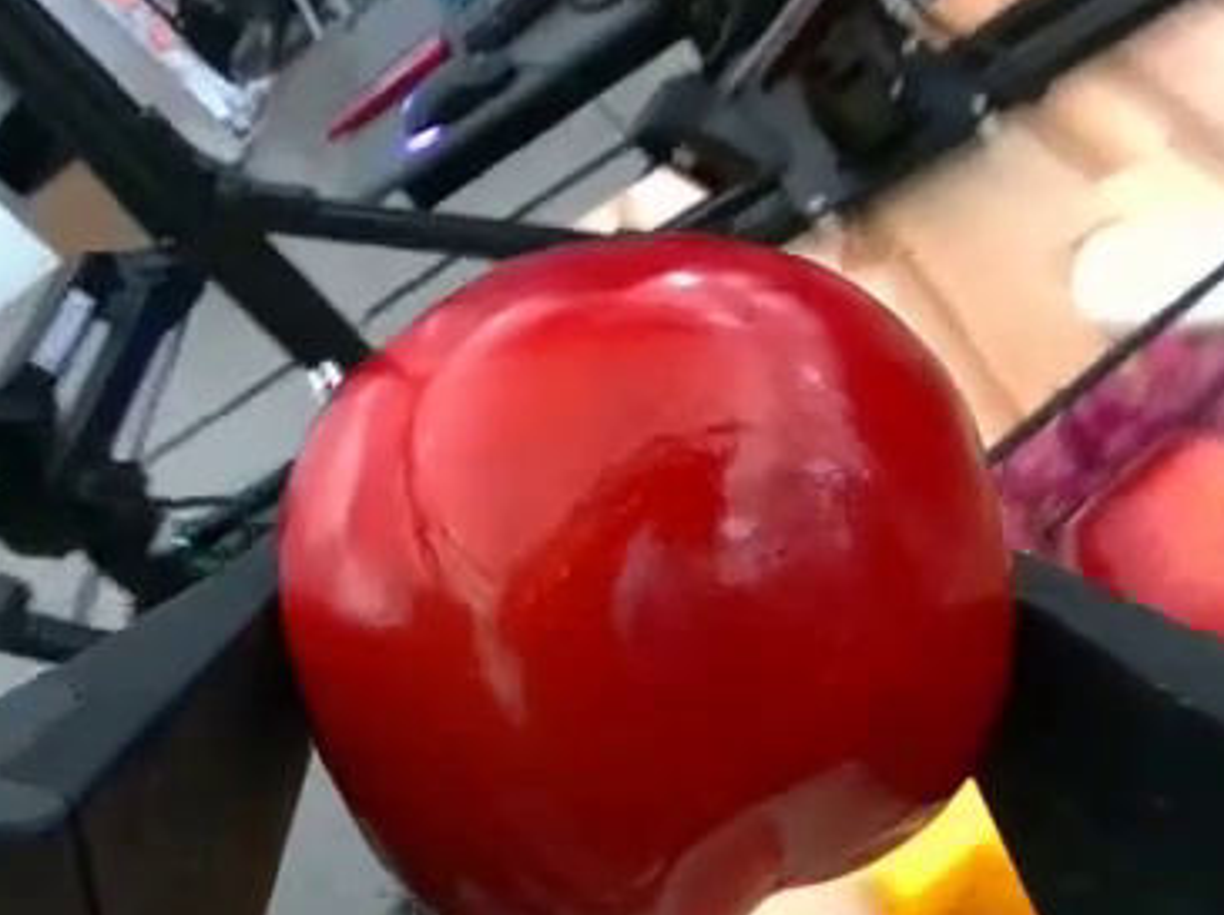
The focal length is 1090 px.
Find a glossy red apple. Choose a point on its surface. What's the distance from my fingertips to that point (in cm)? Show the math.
Where the fingertips would meet: at (646, 566), depth ≈ 10.9 cm
Glossy red apple: at (648, 558), depth ≈ 7.3 cm
Forward = object depth - fingertip depth = 7.3 - 10.9 = -3.6 cm
Right of the fingertips ≈ -0.3 cm
Down from the fingertips ≈ -0.7 cm
Total distance = sqrt(forward^2 + right^2 + down^2) = sqrt((-3.6)^2 + (-0.3)^2 + (-0.7)^2) = 3.7 cm
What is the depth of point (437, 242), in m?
0.689
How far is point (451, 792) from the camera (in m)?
0.077
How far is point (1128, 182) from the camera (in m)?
0.553
